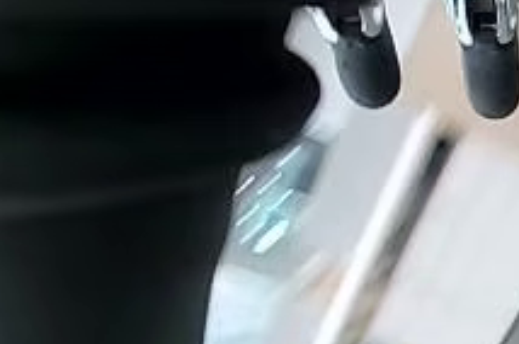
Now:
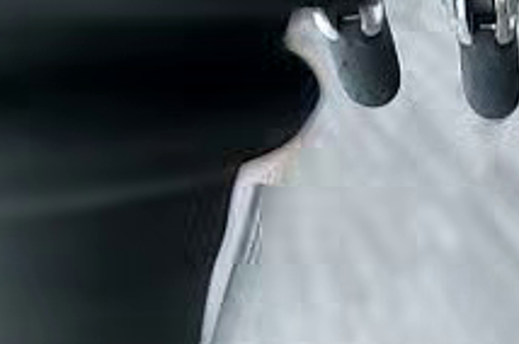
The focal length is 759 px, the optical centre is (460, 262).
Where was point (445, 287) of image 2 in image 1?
out of view
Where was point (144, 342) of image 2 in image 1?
on the gripper
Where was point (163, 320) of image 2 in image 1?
on the gripper
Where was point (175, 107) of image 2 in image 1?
on the gripper
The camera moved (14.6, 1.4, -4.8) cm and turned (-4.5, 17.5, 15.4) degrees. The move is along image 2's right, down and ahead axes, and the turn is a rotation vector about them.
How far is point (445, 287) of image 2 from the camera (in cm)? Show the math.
In image 1: out of view, so can't triangulate
Depth ≈ 146.6 cm
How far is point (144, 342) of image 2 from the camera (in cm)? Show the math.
In image 1: it moves with the camera, so can't triangulate
Depth ≈ 7.0 cm
